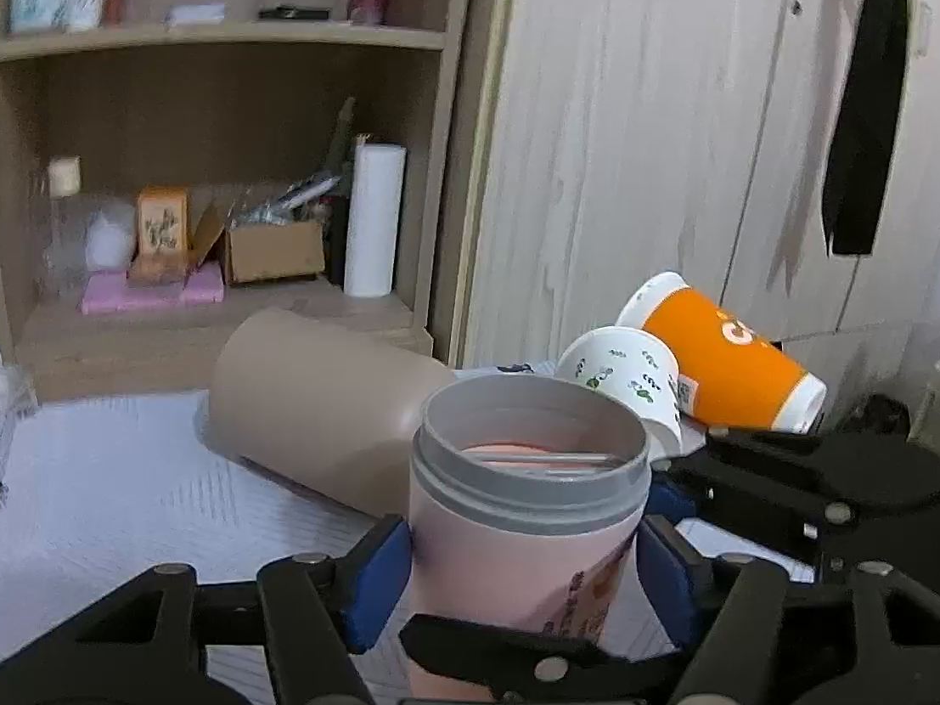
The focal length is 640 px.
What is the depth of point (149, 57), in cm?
64.9
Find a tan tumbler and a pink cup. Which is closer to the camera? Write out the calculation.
Tan tumbler: at (313, 399), depth ≈ 26.3 cm
Pink cup: at (518, 535), depth ≈ 12.6 cm
Comparison: 12.6 < 26.3
Closer: pink cup
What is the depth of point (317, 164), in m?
0.832
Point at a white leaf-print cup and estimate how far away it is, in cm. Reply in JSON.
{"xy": [624, 374], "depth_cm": 33.7}
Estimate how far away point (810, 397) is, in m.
0.360
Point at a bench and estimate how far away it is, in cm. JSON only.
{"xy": [84, 500], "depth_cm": 24.8}
